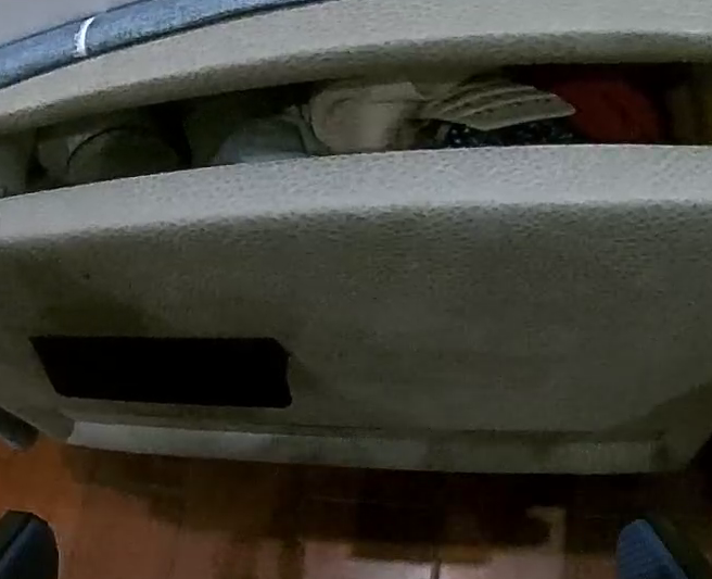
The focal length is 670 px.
Q1. depth of the point at x=157, y=216
(A) 16.9 cm
(B) 6.0 cm
(C) 10.1 cm
(D) 28.5 cm
A1. (A)

Q2. What's the range from the camera to the point at x=248, y=35?
(A) 9.4 cm
(B) 15.6 cm
A2. (B)

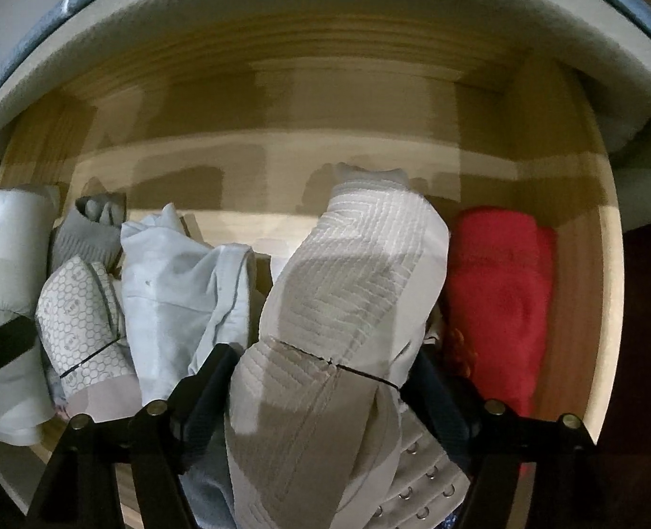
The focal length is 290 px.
Q3. depth of the point at x=507, y=341
(A) 14.6 cm
(B) 4.6 cm
(C) 6.7 cm
(D) 9.9 cm
A3. (D)

Q4. What's the range from the camera to the point at x=451, y=259?
(A) 22.5 cm
(B) 42.1 cm
(C) 12.1 cm
(D) 6.5 cm
A4. (C)

